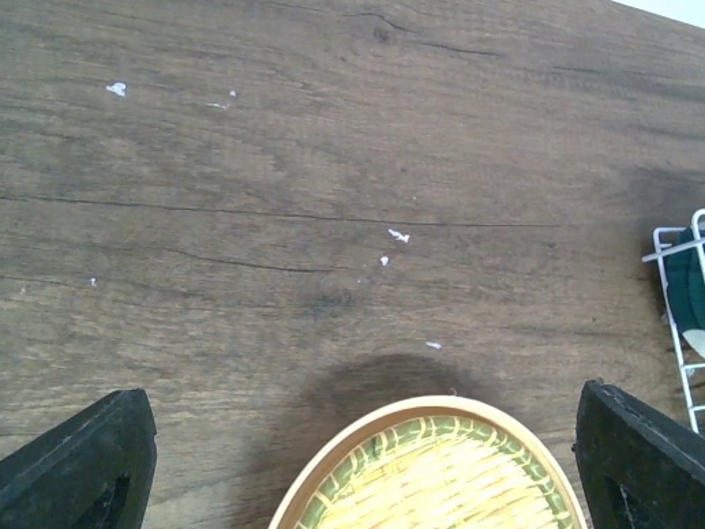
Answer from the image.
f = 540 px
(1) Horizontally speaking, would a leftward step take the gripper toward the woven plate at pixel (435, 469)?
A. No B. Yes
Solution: A
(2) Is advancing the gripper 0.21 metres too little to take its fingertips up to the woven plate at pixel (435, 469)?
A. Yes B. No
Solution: B
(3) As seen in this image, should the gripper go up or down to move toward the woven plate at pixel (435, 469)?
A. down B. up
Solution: A
